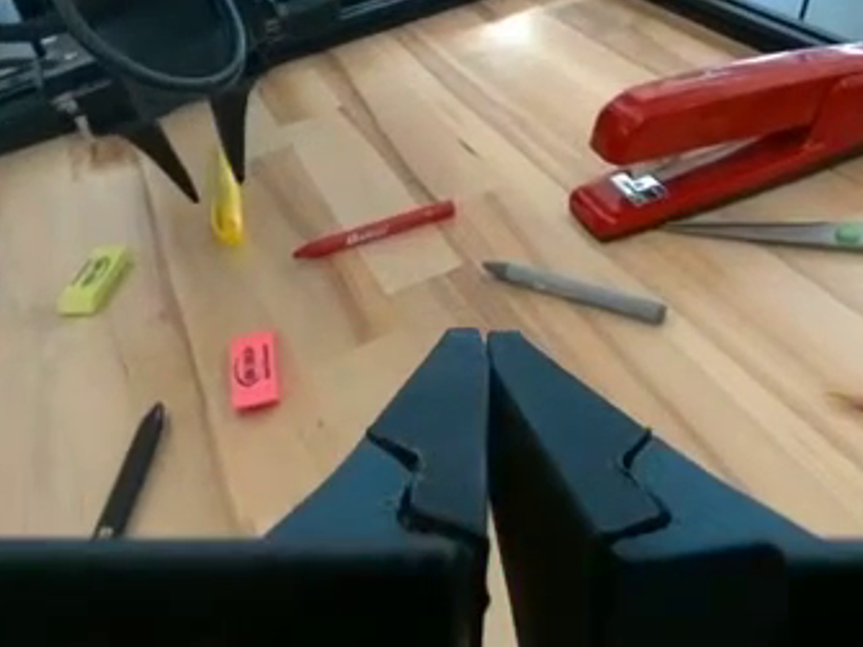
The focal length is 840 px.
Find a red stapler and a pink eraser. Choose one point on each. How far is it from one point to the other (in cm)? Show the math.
Red stapler: pixel (717, 132), depth: about 39.3 cm
Pink eraser: pixel (253, 367), depth: about 36.6 cm
Difference in the image plane: about 23.8 cm
Depth difference = 39.3 - 36.6 = 2.7 cm
Total distance = sqrt(difference in the image plane^2 + depth difference^2) = sqrt(23.8^2 + 2.7^2) = 24.0 cm
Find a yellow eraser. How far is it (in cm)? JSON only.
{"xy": [88, 292], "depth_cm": 43.5}
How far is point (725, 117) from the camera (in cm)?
39.0
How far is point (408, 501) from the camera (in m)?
0.063
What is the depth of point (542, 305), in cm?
37.4
